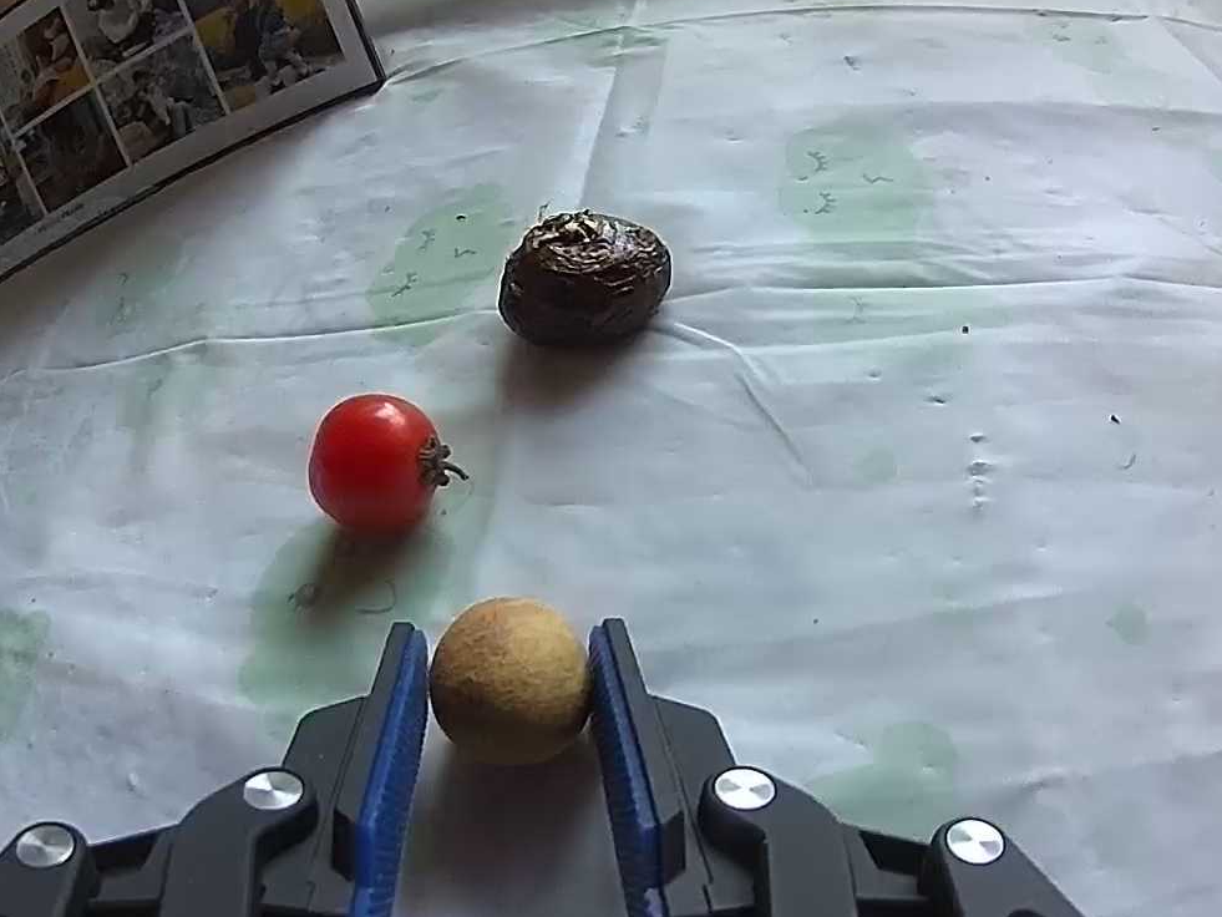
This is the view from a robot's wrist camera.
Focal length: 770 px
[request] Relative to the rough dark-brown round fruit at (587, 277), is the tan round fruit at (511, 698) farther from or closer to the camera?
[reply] closer
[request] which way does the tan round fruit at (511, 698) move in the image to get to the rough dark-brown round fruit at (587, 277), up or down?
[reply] up
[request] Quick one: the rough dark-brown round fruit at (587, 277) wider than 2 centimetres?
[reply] Yep
